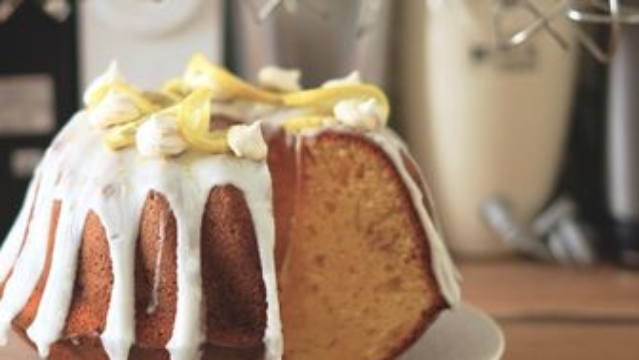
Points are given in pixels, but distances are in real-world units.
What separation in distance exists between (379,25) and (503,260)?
0.73ft

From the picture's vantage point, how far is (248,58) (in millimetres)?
1245

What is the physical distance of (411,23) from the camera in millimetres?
1293

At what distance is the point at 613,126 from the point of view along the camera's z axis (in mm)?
1265

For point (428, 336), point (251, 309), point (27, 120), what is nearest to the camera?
point (251, 309)

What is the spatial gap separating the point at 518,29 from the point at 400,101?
0.47 ft

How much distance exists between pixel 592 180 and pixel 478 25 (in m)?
0.20

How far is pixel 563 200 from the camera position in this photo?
1.31 metres

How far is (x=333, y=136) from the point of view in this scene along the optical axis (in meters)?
0.84

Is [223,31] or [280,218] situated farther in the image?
[223,31]

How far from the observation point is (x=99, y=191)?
0.79 meters

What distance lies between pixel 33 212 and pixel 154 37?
0.38 metres

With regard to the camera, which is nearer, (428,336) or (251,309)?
(251,309)

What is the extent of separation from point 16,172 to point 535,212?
426mm

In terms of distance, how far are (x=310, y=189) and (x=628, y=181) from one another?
0.49 m

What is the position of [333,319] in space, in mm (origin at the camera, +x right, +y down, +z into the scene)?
(8, 75, 850)

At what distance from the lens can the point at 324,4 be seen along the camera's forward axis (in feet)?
4.06

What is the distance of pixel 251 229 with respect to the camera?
0.78m

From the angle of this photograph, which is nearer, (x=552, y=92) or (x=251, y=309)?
(x=251, y=309)

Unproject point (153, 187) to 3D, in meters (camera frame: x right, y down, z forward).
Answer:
(-0.08, 0.00, 0.78)

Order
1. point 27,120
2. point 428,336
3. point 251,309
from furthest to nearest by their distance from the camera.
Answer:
point 27,120
point 428,336
point 251,309

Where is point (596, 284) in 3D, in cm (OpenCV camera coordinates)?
(21, 8, 122)

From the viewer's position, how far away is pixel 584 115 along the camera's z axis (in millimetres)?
1370
